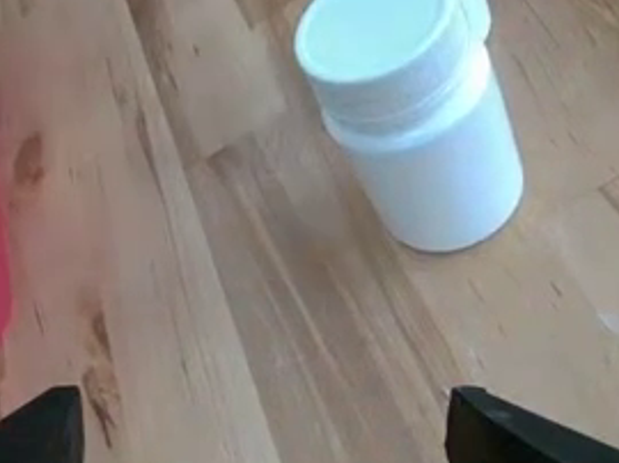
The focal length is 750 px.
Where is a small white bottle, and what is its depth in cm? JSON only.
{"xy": [388, 49], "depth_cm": 15.4}
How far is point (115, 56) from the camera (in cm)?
32.8
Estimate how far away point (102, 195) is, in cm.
28.9
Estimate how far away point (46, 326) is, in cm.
27.1
